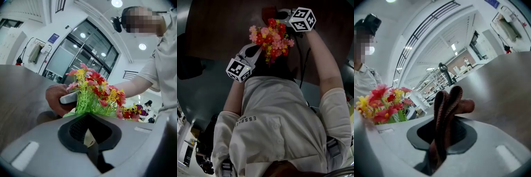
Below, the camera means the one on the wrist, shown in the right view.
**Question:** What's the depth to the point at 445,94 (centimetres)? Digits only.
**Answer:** 8.5

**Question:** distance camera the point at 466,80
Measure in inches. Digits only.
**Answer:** 15.9

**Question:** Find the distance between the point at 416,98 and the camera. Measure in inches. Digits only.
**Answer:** 129.9

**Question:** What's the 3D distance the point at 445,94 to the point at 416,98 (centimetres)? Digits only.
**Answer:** 373.4

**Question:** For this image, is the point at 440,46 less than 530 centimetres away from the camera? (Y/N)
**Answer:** Y

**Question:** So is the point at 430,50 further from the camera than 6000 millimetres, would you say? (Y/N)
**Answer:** N

